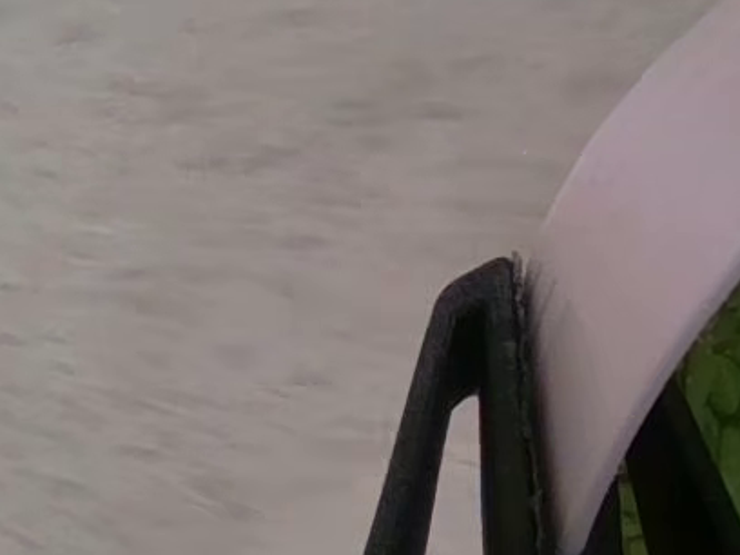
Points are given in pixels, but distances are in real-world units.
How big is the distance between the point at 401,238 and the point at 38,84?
4.8 cm

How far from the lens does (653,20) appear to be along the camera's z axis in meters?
0.144

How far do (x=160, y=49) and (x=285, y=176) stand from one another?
0.022 meters

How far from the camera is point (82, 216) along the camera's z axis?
0.148m

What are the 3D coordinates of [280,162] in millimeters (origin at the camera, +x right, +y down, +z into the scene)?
(-11, -14, 148)

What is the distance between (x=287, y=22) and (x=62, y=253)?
41 millimetres

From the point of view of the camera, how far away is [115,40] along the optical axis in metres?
0.138

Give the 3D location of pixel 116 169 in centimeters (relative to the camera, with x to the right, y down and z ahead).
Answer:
(-3.1, -1.3, 14.6)

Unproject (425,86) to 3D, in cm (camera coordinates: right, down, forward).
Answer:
(0.7, -2.3, 14.5)

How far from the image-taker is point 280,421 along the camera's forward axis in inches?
6.56

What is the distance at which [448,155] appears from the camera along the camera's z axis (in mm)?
150

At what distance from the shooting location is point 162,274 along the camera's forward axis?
0.504 ft

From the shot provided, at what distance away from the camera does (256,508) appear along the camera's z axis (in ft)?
0.568

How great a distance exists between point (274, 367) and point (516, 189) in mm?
41

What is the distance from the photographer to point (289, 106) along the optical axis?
0.474 feet

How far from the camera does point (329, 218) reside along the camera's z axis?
152 mm
